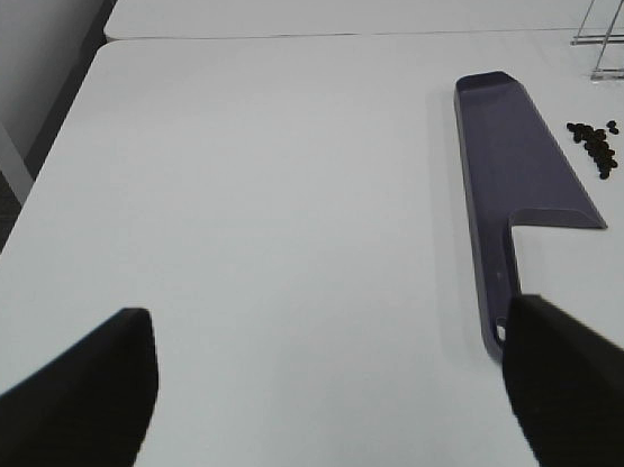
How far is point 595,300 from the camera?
0.423 meters

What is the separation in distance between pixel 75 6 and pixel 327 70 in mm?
392

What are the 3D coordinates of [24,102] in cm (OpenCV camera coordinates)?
(-32.5, -14.9, 63.2)

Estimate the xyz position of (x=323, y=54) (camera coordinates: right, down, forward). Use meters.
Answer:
(0.013, -0.205, 0.622)

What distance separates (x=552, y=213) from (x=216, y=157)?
1.000ft

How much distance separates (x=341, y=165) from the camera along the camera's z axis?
51.4cm

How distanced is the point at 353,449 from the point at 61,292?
0.814 feet

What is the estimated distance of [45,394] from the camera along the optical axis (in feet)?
0.275

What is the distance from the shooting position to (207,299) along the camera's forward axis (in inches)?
16.89

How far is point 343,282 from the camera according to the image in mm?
436

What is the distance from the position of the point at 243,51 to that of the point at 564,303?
1.411ft

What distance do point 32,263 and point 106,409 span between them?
404mm

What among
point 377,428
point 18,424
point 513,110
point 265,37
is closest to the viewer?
point 18,424

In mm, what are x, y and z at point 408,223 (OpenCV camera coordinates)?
(82, -8, 470)

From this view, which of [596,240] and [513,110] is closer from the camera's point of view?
[596,240]

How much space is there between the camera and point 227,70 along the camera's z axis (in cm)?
60.7

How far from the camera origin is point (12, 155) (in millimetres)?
611

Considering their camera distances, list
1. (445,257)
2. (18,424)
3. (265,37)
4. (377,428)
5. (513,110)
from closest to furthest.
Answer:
(18,424), (377,428), (445,257), (513,110), (265,37)

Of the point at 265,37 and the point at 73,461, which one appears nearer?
the point at 73,461

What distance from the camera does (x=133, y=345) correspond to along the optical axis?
107mm

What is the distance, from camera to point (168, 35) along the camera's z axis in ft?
2.140

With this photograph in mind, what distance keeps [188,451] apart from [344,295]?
15.1 centimetres
